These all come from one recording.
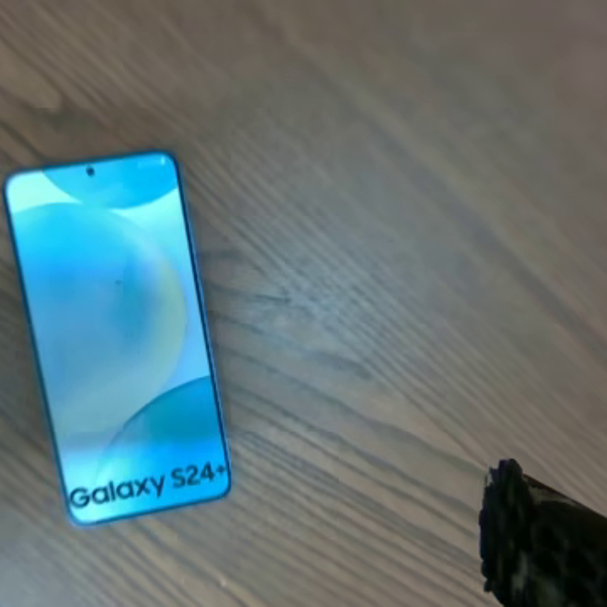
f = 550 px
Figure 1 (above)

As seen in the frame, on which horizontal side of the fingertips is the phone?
left
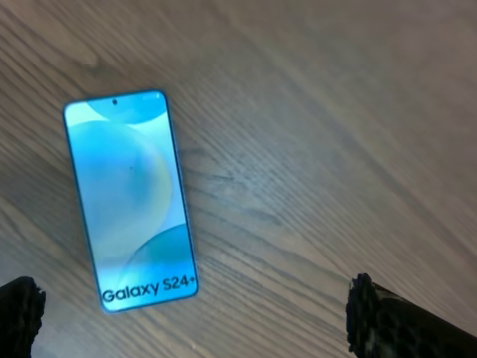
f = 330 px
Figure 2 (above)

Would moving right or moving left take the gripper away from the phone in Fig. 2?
right
